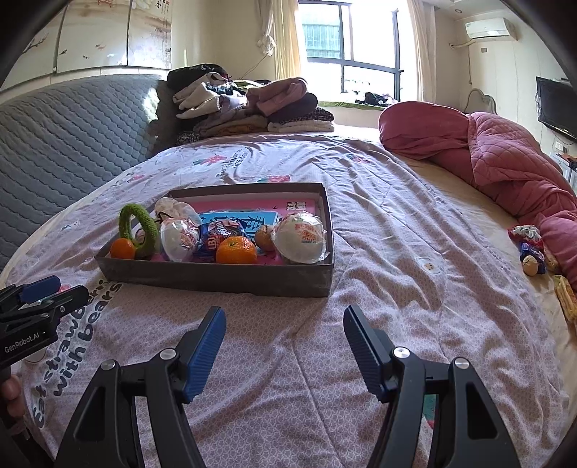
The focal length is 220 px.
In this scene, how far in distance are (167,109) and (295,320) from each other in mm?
1512

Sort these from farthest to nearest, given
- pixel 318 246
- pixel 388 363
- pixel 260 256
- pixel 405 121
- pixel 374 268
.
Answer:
pixel 405 121 > pixel 260 256 > pixel 374 268 > pixel 318 246 > pixel 388 363

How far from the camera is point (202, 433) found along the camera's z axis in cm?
10.2

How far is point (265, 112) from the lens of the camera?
1.048 metres

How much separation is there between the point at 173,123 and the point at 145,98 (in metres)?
0.278

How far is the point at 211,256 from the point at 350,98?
124.61 inches

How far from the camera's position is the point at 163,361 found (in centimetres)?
6.7

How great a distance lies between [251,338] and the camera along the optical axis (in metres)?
0.165

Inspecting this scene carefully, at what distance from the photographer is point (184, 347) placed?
7.9 cm

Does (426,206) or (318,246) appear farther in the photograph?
(426,206)

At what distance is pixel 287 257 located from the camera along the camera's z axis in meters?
0.194

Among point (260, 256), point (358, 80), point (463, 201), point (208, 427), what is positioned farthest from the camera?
point (358, 80)

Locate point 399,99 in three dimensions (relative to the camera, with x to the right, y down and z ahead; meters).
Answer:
(1.770, -2.392, 2.507)

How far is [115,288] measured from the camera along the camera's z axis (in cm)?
21.1

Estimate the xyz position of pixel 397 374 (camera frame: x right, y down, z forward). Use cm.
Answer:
(4.1, 4.5, 6.5)

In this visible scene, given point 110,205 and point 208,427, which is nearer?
point 208,427

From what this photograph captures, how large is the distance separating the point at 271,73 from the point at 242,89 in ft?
3.618

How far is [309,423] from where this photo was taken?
0.109 m

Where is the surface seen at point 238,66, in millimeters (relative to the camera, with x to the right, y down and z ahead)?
(-577, -2257, 1943)

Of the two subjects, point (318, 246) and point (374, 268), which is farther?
point (374, 268)

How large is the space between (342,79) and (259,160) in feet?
10.313

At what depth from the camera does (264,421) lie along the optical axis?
0.113 metres

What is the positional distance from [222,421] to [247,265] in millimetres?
128
